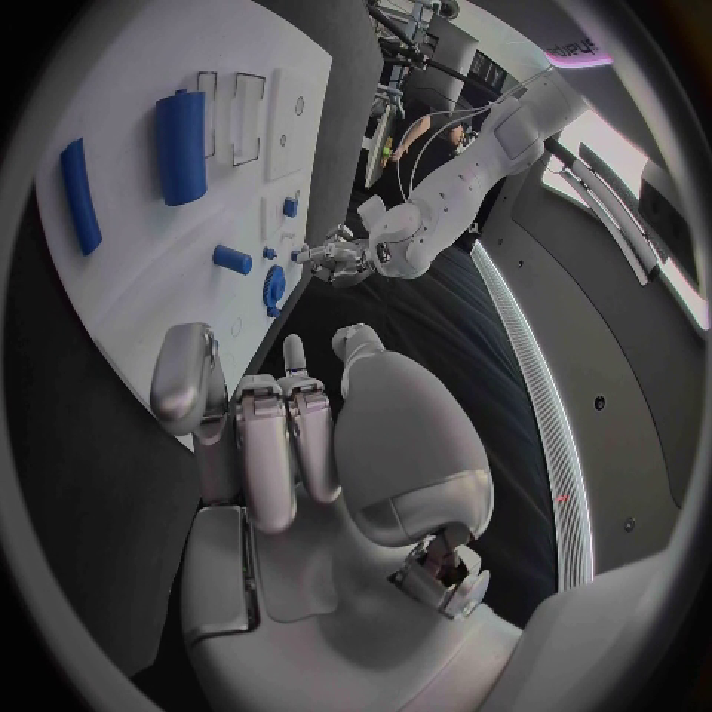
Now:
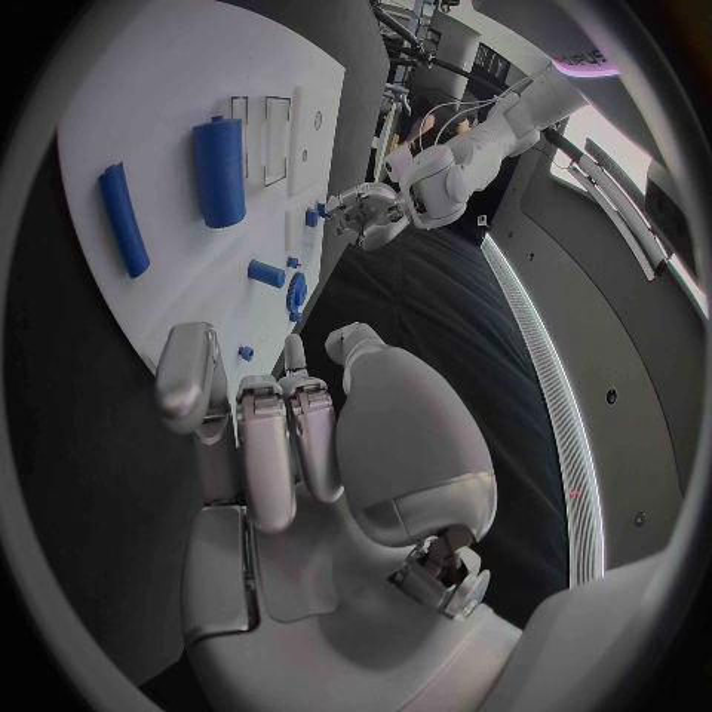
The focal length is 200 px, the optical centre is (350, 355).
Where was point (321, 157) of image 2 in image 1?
[303, 146]
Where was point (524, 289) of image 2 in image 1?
[513, 296]
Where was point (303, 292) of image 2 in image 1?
[281, 286]
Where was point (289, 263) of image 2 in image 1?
[266, 254]
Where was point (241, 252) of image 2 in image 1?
[205, 236]
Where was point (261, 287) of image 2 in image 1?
[228, 274]
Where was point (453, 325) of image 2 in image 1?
[440, 329]
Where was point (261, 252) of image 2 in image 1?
[230, 238]
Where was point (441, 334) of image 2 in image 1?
[428, 337]
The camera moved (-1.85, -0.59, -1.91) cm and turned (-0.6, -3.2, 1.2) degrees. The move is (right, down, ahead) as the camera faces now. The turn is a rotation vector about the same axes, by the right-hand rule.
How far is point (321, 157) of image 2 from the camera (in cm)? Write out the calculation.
Same point in image 1: (303, 146)
Lens distortion: too large to triangulate
Depth by eye: about 26.2 cm
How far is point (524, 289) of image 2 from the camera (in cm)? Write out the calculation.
Same point in image 1: (513, 296)
Lens distortion: too large to triangulate
Depth by eye: about 169.1 cm
